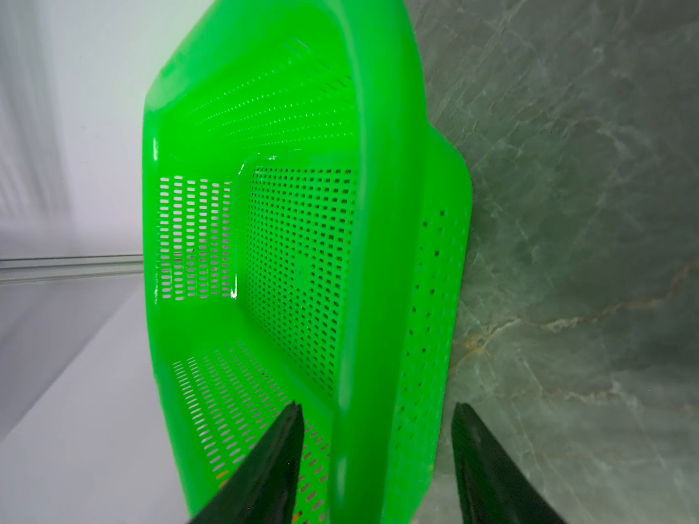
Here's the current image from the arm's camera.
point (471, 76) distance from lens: 5 inches
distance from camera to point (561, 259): 4 inches
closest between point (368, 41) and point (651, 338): point (368, 41)
